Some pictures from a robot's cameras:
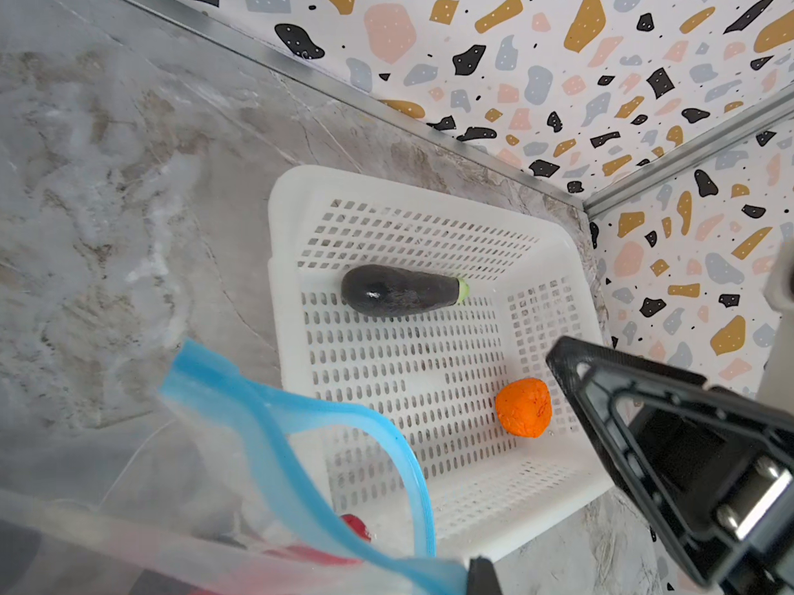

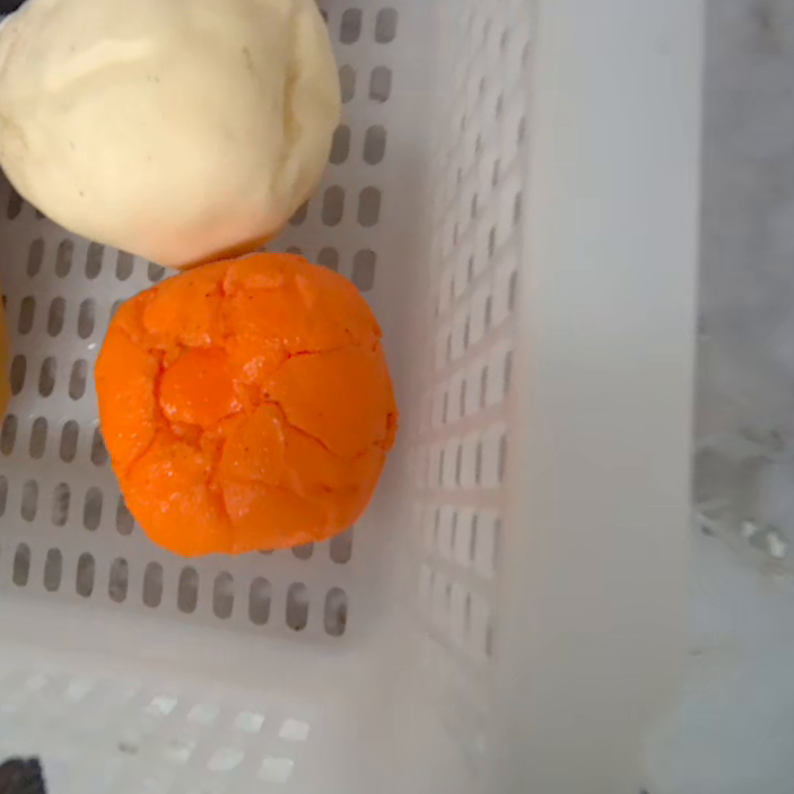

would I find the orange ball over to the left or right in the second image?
left
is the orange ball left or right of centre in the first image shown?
right
